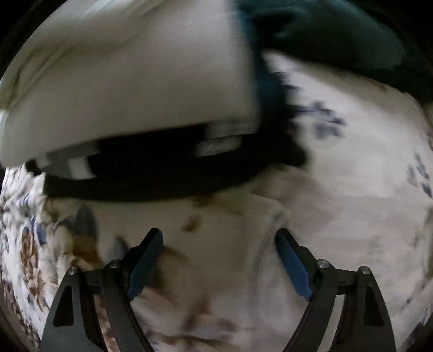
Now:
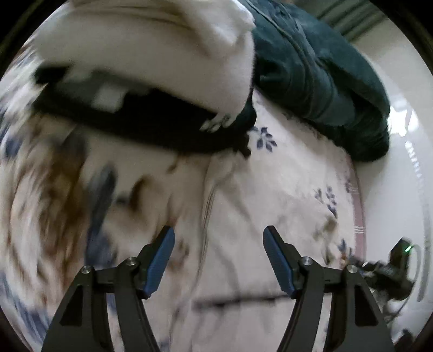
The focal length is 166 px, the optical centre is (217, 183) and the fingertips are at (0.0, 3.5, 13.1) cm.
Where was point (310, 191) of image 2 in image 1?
[402, 175]
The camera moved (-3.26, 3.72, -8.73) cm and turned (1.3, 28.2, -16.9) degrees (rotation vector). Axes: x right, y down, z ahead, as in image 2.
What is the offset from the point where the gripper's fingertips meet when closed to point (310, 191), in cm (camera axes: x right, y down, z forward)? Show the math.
Same point in image 1: (402, 175)
Lens distortion: too large to triangulate
Depth by eye ≈ 28.2 cm
Right of the camera ≈ 18.0 cm
Down from the camera ≈ 1.6 cm
Offset = (right, down, depth) - fingertips = (18.0, 1.6, 28.2) - (0.0, 3.5, 13.1) = (18.0, -1.9, 15.1) cm
Between the fingers? no
